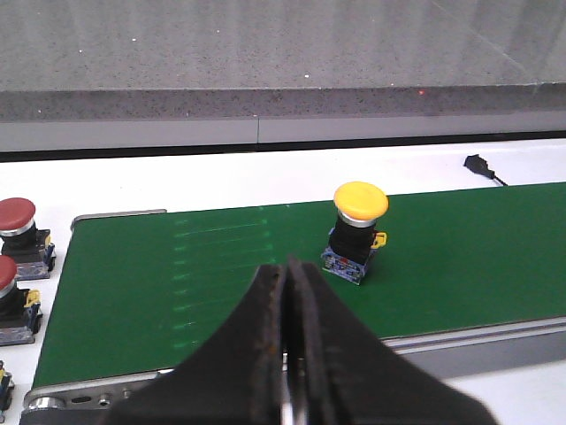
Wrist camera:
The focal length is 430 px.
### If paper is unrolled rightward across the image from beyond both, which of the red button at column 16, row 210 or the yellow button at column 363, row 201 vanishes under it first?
The red button

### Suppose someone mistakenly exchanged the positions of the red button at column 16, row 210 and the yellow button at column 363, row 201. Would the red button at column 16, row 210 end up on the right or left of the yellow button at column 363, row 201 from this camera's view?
Right

